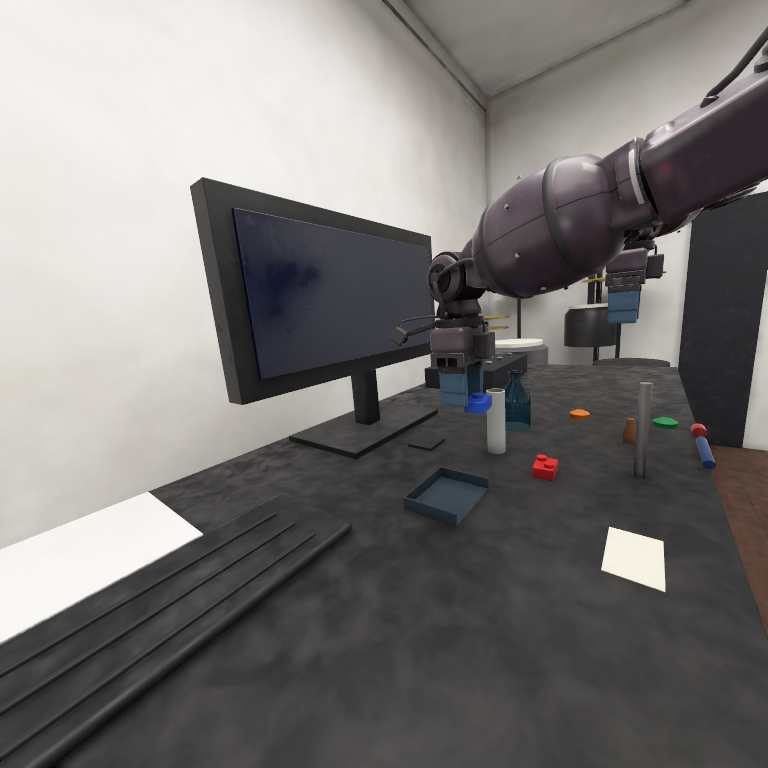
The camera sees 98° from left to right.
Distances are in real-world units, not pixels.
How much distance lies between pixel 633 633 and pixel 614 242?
0.358 meters

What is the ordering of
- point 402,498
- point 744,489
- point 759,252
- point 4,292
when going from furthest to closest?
point 759,252, point 744,489, point 4,292, point 402,498

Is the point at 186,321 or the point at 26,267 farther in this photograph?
the point at 186,321

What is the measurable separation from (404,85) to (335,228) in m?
1.748

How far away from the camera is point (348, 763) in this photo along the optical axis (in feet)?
0.743

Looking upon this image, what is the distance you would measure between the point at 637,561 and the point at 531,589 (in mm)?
134

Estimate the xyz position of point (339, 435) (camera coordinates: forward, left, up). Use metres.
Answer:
(0.829, 0.112, -0.129)

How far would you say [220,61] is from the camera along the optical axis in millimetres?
1088

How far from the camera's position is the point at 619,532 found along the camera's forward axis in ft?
1.390

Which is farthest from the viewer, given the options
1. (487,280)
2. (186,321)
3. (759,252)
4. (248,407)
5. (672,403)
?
(759,252)

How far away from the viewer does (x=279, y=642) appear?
12.48 inches

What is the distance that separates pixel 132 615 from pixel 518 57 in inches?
130.86

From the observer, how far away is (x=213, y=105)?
108.0 centimetres

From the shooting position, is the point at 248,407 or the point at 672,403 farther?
the point at 248,407

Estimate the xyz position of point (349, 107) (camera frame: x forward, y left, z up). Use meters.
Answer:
(1.544, 0.161, 1.292)

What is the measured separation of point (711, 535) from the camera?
40.7cm

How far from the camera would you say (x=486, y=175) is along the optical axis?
2.783 metres

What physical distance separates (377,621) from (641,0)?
3.246 m

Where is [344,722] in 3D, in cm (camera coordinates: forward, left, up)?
(25.0, 3.0, -25.6)

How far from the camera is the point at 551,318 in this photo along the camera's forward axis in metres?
2.704

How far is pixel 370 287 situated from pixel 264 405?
70.3 centimetres

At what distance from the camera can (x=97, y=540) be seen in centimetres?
49.4

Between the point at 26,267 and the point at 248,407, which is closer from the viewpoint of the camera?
the point at 26,267
